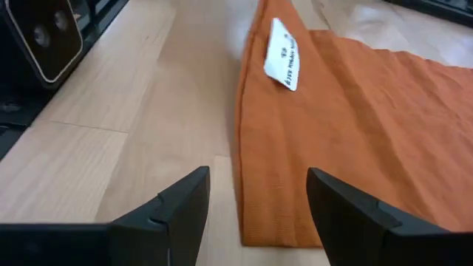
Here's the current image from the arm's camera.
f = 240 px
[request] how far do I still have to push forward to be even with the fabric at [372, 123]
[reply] 7.6 cm
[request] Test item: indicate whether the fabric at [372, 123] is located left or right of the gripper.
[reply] right
